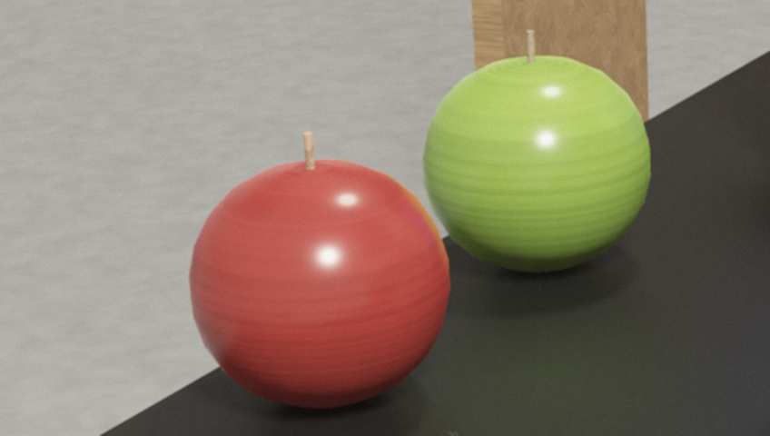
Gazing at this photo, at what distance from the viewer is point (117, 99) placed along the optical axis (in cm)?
463.3

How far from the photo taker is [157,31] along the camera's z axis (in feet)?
17.342

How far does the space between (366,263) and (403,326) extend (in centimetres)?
2.1

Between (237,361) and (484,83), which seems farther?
(484,83)

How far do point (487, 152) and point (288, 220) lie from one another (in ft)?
0.374

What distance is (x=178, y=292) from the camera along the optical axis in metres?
3.375

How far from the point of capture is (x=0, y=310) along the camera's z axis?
3.351 metres

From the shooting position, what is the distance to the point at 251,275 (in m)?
0.558

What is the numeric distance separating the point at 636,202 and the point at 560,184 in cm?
3.5

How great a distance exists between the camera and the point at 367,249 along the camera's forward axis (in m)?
0.558

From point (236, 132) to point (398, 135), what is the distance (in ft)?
1.160

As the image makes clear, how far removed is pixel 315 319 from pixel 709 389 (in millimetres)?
118

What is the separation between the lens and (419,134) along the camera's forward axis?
4.192m

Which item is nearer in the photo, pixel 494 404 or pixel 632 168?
pixel 494 404

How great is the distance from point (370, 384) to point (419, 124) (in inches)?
145.79

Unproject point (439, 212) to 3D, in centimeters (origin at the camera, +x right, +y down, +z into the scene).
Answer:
(1.8, -0.2, 67.9)

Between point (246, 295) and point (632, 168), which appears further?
point (632, 168)

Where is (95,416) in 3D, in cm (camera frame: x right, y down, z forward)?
(-40.8, 28.0, 290.4)

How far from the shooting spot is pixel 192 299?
58.1 centimetres

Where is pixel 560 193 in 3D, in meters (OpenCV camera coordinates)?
(0.056, -0.008, 0.652)

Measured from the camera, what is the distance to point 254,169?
4.031 metres
